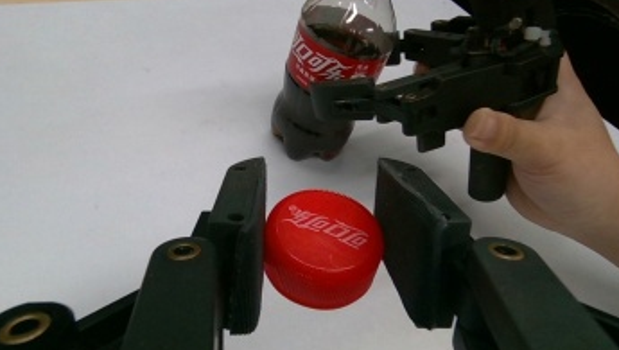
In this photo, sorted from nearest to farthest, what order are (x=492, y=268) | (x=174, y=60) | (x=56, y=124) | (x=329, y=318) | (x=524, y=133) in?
(x=492, y=268), (x=524, y=133), (x=329, y=318), (x=56, y=124), (x=174, y=60)

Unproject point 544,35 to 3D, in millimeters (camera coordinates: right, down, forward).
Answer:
(123, -73, 210)

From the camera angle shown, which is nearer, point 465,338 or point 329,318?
point 465,338

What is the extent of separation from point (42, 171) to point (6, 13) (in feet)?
0.580

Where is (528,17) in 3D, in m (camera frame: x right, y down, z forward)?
(0.114, -0.082, 0.210)

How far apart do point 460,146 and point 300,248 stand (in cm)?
32.5

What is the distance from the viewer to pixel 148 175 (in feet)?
0.844

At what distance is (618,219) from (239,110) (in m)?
0.261

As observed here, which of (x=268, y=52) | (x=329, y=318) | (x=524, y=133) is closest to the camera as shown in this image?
(x=524, y=133)

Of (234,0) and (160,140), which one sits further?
(234,0)

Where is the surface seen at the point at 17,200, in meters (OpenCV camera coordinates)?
(-0.172, 0.015, 0.220)

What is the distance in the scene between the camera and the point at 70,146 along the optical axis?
0.833 feet

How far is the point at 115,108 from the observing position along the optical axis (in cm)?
28.6

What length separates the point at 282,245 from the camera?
0.088 metres

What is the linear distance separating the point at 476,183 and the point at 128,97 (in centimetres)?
26.2

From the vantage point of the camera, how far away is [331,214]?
95mm

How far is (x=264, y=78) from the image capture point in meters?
0.358

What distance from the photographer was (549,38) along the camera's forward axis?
0.692ft

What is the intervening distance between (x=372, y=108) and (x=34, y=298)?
205mm

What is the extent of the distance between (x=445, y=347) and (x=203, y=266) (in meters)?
0.221

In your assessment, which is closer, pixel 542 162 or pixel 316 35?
pixel 542 162

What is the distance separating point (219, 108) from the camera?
1.039ft

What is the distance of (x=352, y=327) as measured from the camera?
23.1 centimetres
